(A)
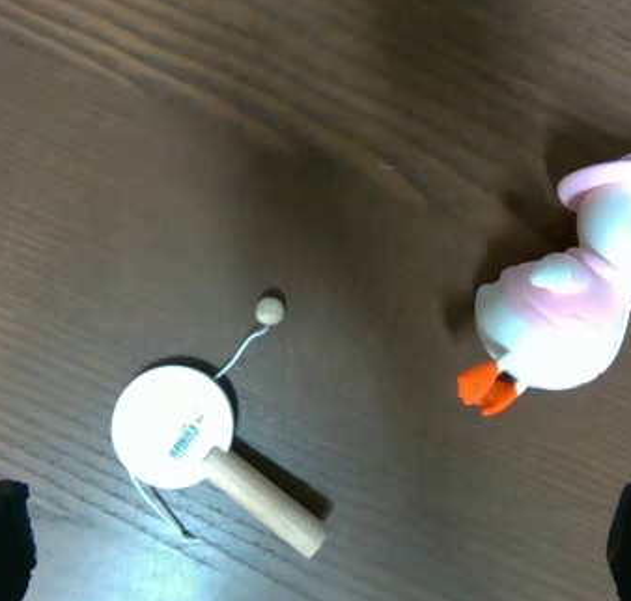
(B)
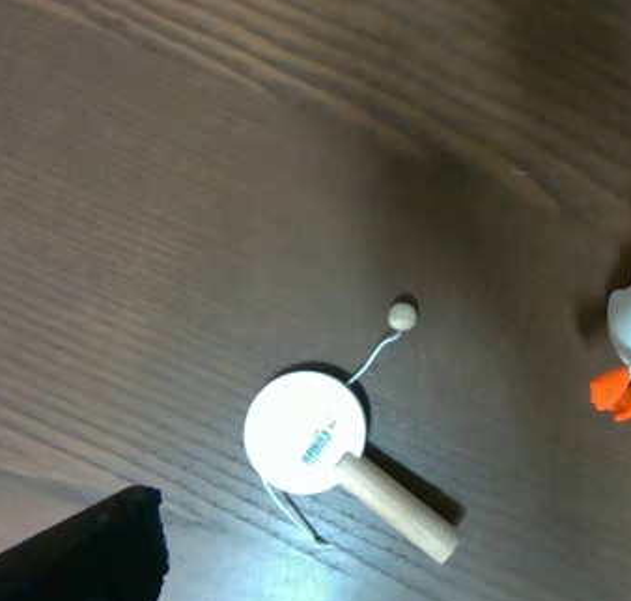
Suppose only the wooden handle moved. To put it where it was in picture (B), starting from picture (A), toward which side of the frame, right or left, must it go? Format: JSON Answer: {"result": "right"}
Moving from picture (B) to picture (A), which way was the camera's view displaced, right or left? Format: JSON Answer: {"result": "right"}
